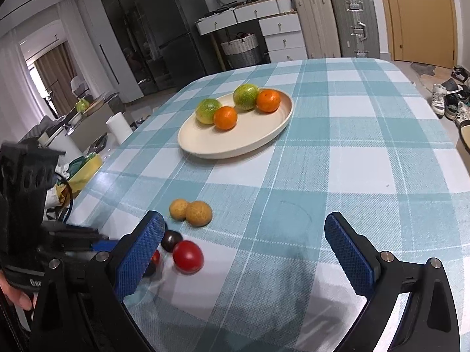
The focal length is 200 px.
If you traced a finger across the picture starting from its right side, would it hit the paper towel roll @ <116, 124> after the small orange @ <225, 117>?
Answer: Yes.
If the photo were cut vertically halfway between the paper towel roll @ <116, 124> and the small orange @ <225, 117>, would the small orange @ <225, 117> be on the right or left piece?
Answer: Right.
Does reaching the small orange @ <225, 117> with the camera take a longer move than reaching the paper towel roll @ <116, 124>?
Answer: No.
Raising the minimum range of a depth filter until one of the paper towel roll @ <116, 124> or the small orange @ <225, 117> is dropped, which goes first?
Answer: The small orange.
